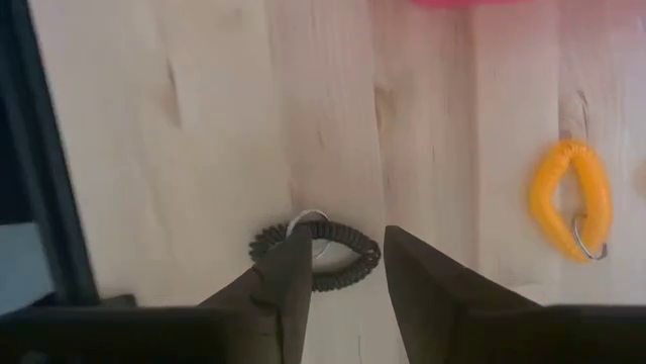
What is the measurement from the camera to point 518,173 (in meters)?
0.175

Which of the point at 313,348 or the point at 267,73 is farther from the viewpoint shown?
the point at 313,348

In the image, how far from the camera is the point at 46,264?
17.0cm

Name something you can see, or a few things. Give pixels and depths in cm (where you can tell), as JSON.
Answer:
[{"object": "black spring keychain", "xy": [315, 243]}, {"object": "orange keychain", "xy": [570, 211], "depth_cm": 17.7}]

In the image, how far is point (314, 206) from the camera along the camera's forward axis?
0.172m

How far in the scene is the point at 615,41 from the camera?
16.3 cm

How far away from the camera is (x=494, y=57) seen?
0.534 feet

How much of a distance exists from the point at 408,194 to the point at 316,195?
0.049m

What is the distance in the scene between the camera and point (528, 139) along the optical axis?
6.76 inches

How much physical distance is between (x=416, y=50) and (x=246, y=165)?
0.335ft

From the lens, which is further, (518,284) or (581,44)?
(518,284)

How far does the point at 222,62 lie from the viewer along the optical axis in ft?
0.514

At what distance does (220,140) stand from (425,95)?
0.106 metres

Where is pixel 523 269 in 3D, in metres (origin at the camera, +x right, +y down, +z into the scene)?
(0.116, 0.049, 0.185)

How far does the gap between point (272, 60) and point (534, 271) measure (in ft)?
0.607

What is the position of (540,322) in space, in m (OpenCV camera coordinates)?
(0.029, 0.018, 0.042)

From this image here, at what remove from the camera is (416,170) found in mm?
171
